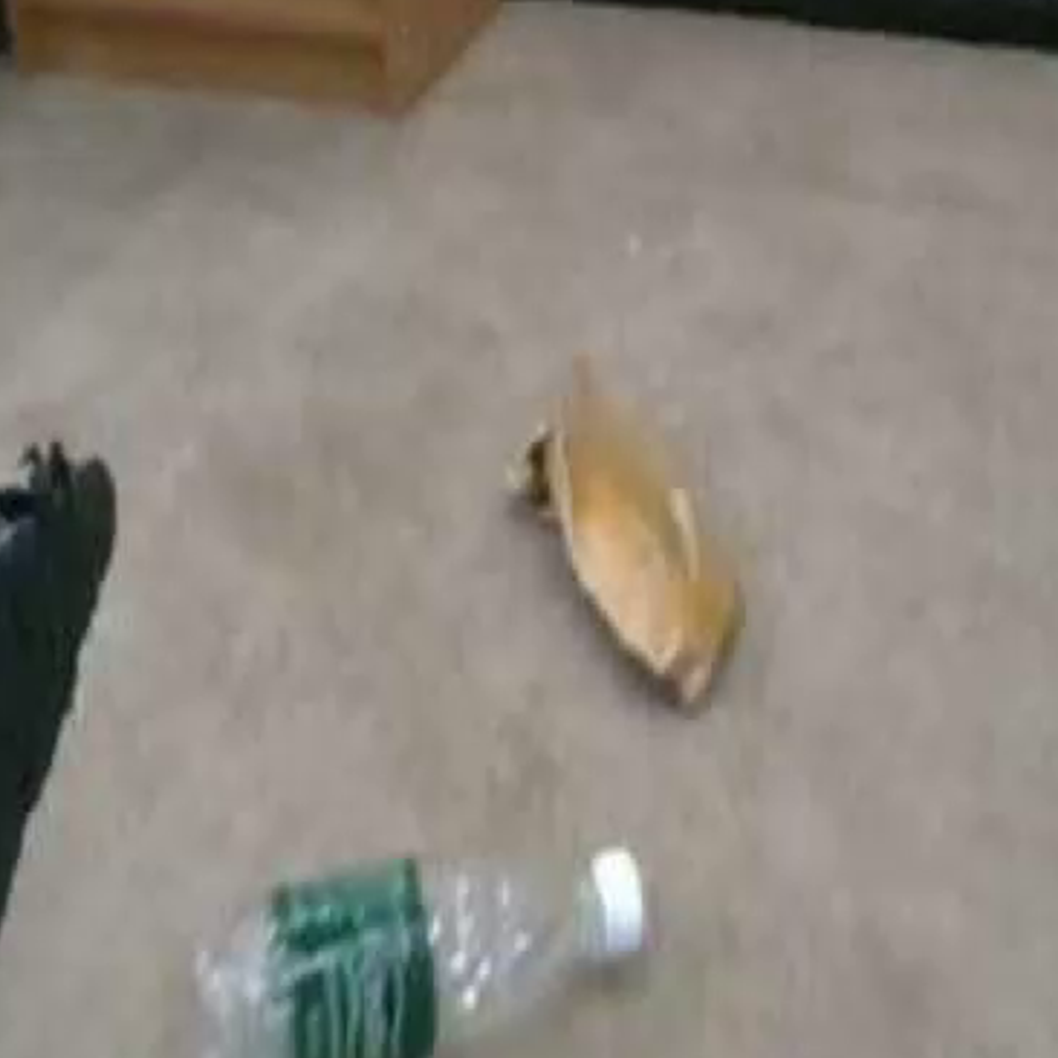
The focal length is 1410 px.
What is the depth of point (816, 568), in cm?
80.1
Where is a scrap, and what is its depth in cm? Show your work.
Pixel: (640, 542)
Edge pixels: (555, 409), (715, 677)
Apparent size = √((715 - 555)² + (677 - 409)²) = 312 px
Real size ≈ 16.1 cm
Depth = focal length · real size / apparent size = 1410 · 16.1 / 312 = 72.8 cm
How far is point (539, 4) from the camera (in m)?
1.513
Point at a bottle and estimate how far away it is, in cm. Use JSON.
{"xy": [403, 943], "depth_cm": 52.2}
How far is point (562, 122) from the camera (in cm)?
127.6
